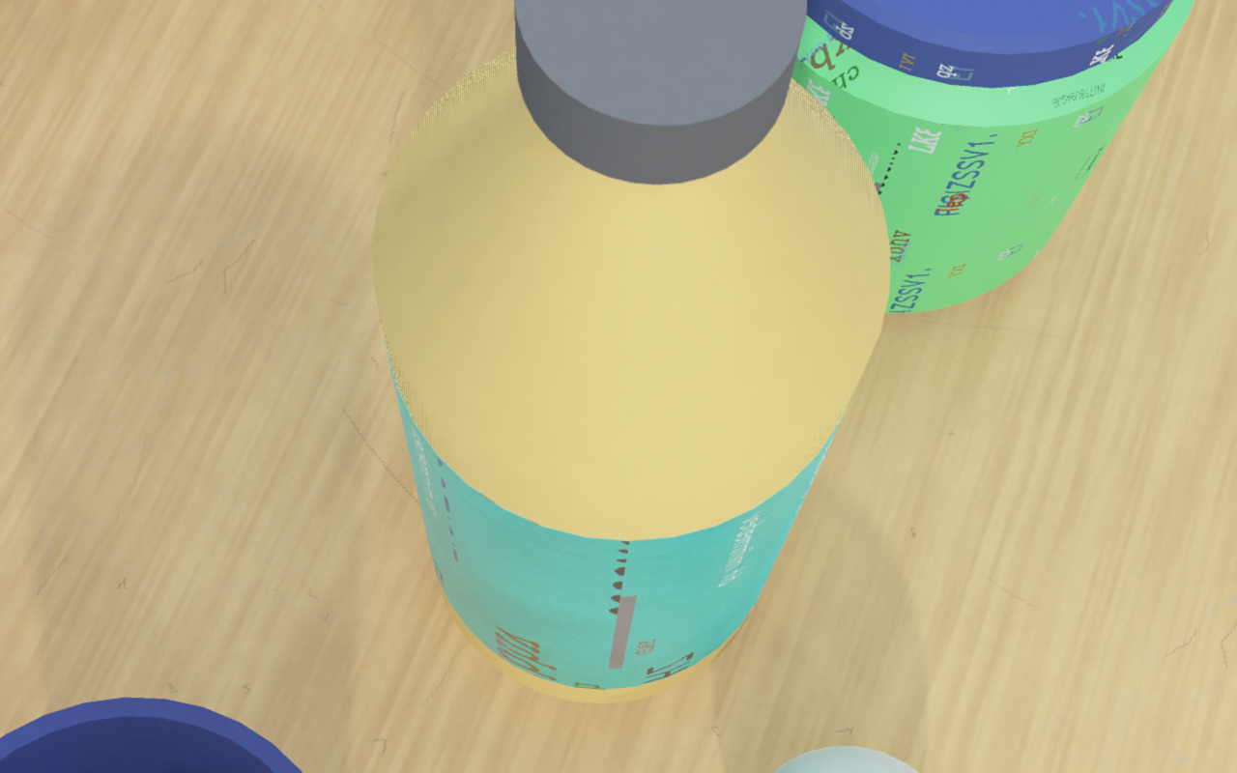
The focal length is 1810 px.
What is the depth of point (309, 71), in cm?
41.0
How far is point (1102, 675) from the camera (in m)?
0.369
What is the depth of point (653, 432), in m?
0.223
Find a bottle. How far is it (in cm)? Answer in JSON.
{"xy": [623, 329], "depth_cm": 21.2}
